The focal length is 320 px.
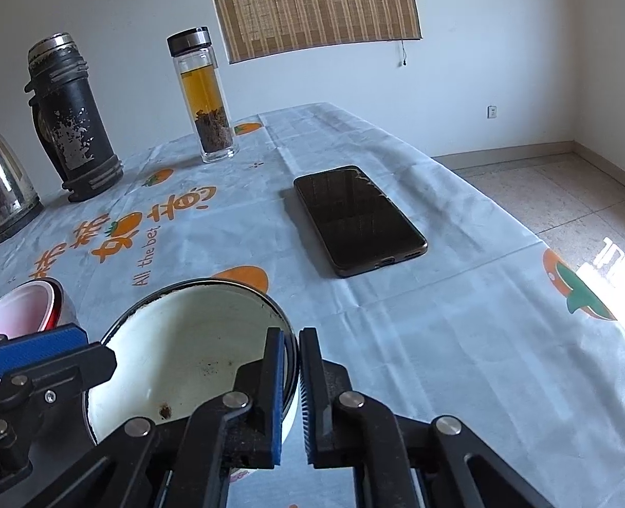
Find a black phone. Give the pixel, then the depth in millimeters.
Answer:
(358,217), 265 millimeters

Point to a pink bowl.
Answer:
[21, 312]

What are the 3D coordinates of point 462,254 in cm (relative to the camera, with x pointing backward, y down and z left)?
(-21.8, 0.0, -11.3)

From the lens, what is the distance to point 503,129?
77.80 inches

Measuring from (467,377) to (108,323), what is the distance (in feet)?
0.839

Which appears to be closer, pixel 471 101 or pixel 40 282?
pixel 40 282

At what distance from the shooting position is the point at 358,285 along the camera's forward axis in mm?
212

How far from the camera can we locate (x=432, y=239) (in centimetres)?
23.7

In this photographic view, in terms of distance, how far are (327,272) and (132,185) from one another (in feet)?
1.356

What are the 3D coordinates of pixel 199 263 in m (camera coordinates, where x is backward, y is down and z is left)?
(-0.256, 0.008, 0.096)

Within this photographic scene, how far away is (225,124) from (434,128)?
1.849m

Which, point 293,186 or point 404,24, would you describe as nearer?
point 293,186

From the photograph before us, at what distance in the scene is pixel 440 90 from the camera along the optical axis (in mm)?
1753

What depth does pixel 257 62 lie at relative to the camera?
59.52 inches

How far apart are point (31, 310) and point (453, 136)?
2323mm

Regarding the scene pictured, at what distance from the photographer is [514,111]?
190.1 cm

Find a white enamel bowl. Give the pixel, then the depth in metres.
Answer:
(191, 343), 0.156 metres

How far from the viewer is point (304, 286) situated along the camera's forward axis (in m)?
0.219

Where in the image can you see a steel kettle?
(1, 184)

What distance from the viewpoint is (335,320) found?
0.625ft

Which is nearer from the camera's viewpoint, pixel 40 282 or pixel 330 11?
pixel 40 282
